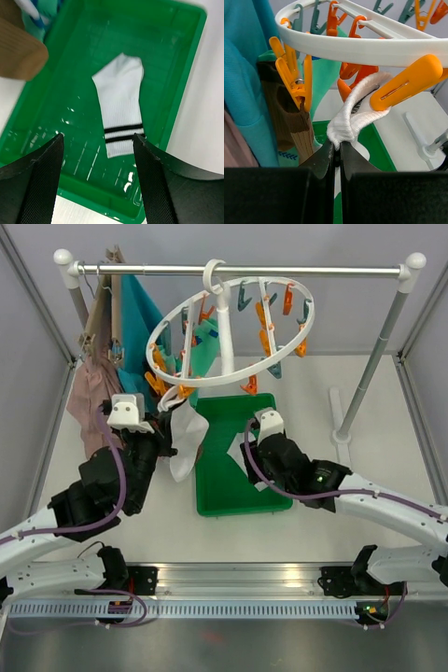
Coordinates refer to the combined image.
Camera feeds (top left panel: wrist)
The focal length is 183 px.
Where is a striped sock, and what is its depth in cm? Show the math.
Location: (120, 105)
Edges: (114, 58), (133, 152)
Size in the image = √((133 − 114)² + (152 − 58)²) = 96 px
Real size ≈ 17.9 cm
Distance from the camera = focal length × real size / size in the image = 183 × 17.9 / 96 = 34.1 cm
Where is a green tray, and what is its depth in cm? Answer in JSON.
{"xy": [77, 70], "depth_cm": 36.4}
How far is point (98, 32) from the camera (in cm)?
37.9
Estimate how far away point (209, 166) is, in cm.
31.6
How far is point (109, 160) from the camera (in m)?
0.326
